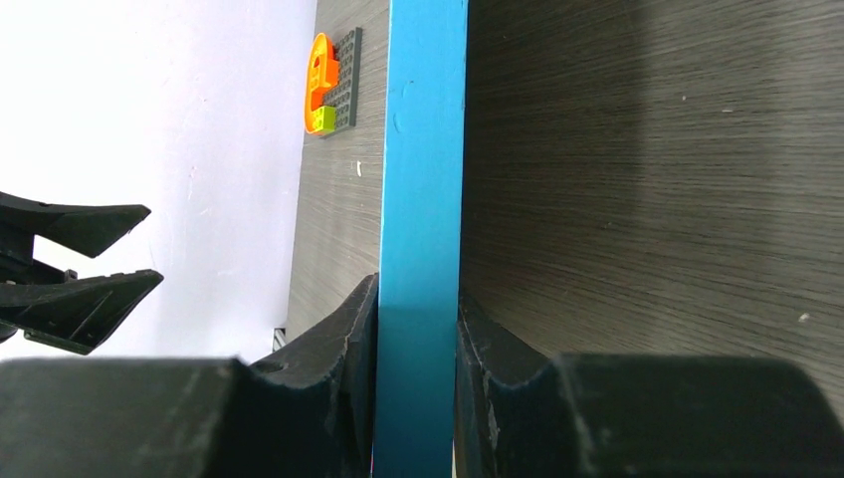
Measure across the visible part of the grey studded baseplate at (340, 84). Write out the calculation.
Real span: about 13.0 cm
Opposite edges: (337, 132), (344, 36)
Span in the image = sqrt((344 - 337)^2 + (132 - 36)^2) = 96 px
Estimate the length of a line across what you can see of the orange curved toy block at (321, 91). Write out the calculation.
Real span: about 13.5 cm
Opposite edges: (318, 134), (326, 36)
Span in the image = sqrt((326 - 318)^2 + (134 - 36)^2) = 98 px
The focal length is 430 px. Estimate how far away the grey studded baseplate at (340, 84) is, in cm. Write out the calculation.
Distance from the camera = focal length * real span / span in the image = 430 * 13.0 / 96 = 58.2 cm
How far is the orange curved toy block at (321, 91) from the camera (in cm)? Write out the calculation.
Distance from the camera = focal length * real span / span in the image = 430 * 13.5 / 98 = 59.2 cm
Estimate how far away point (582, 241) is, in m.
0.25
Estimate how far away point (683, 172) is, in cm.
20.1
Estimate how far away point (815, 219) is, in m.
0.16
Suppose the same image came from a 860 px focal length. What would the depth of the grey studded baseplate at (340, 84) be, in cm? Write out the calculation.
Distance from the camera = focal length * real span / span in the image = 860 * 13.0 / 96 = 116.5 cm
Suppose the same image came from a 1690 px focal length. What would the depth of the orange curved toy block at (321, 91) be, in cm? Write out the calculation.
Distance from the camera = focal length * real span / span in the image = 1690 * 13.5 / 98 = 232.8 cm
